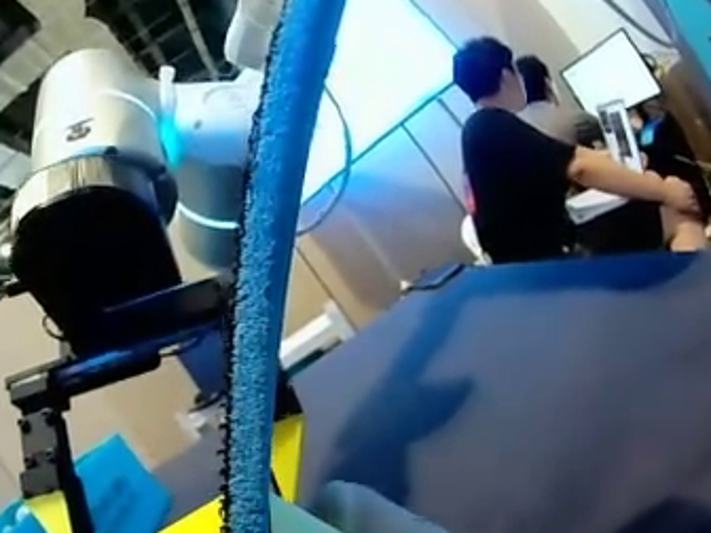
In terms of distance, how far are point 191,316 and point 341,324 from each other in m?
1.536

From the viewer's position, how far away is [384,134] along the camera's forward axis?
1798 mm

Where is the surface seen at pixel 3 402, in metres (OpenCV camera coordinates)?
(-1.871, 0.704, 1.776)

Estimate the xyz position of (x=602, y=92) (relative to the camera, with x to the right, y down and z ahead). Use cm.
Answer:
(138.9, -96.7, 205.2)

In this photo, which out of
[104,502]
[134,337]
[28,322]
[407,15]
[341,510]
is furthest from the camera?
[28,322]

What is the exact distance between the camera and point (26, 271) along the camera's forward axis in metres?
0.145

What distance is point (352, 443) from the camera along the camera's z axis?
440 millimetres

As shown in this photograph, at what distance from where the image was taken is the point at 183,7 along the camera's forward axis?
516.0 centimetres

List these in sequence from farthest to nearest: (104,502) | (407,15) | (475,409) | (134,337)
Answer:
(407,15), (104,502), (475,409), (134,337)

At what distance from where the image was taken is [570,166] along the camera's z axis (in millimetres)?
1004

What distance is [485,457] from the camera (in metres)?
0.284

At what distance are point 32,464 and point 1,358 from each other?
2.535 metres

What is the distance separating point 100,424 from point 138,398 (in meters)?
0.281

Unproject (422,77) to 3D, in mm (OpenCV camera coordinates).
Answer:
(286, -729, 1620)

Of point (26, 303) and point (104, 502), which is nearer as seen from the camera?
point (104, 502)

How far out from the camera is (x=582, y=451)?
226 mm

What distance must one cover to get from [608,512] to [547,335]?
9.17 inches

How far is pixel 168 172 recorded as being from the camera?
0.254 metres

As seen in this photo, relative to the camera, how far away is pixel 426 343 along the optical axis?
1.956 ft

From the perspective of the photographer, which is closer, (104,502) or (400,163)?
(104,502)

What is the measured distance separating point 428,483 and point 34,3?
5.425 m

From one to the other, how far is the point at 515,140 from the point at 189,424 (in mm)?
1543

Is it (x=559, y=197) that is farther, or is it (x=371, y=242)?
(x=371, y=242)
